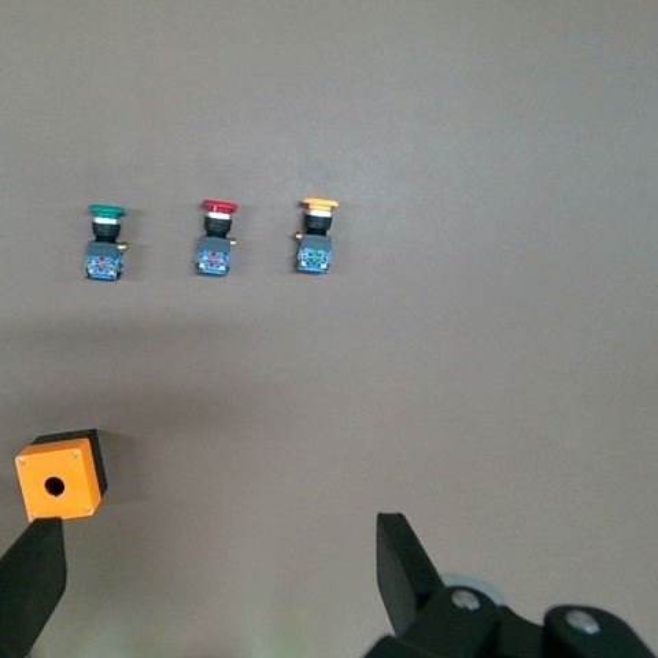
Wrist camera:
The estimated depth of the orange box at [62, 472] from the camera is 562 mm.
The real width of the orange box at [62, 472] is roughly 91 mm.
